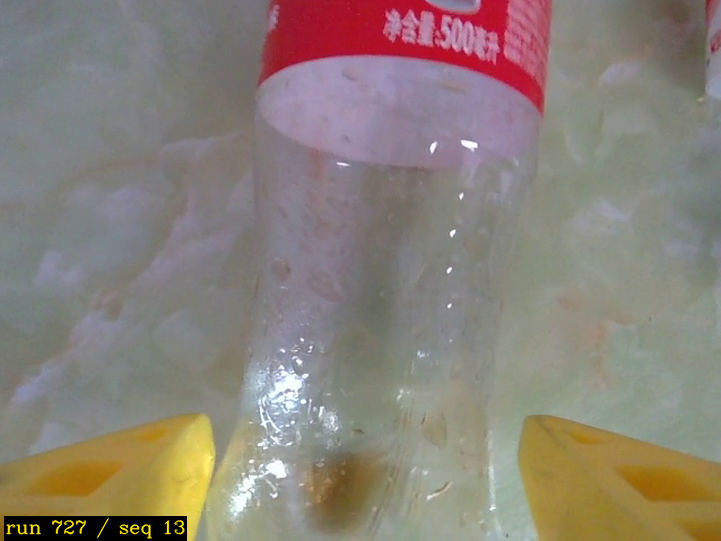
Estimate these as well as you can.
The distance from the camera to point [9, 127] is 0.129 metres.
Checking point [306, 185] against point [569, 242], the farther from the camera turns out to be point [569, 242].
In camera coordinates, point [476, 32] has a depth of 0.078 metres.
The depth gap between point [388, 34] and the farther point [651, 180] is 0.061 metres.
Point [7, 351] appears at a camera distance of 0.126 metres.
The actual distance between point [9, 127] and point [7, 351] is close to 0.065 metres.
